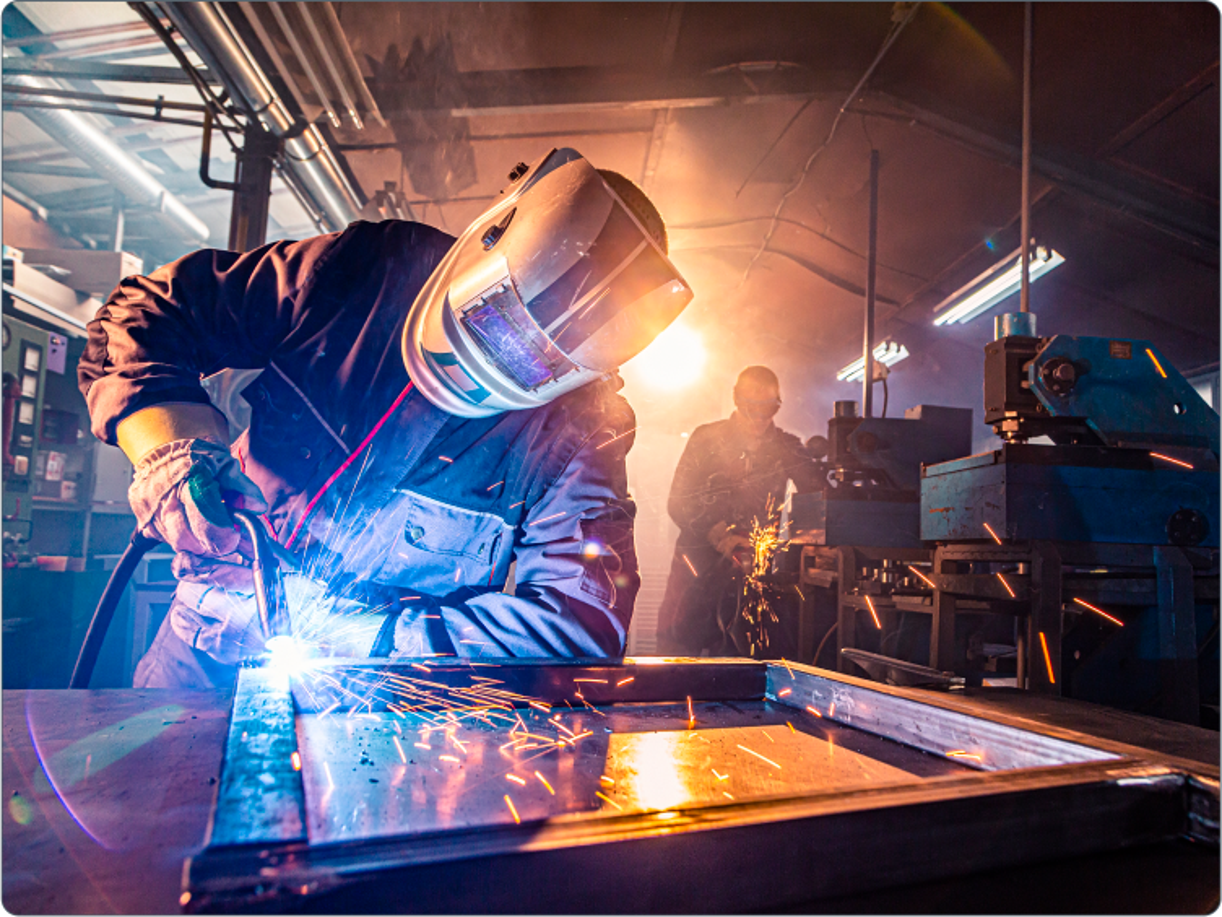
The depth of the black rubber hose at (108, 608) is 0.91 m.
For the spot at (567, 525) versus the white work glove at (192, 496), the deeper object is the spot at (567, 525).
The welding helmet at (540, 293) has a depth from the camera of 0.84 m.
The photo places the spot at (389, 395) at a depth of 1.05 m.
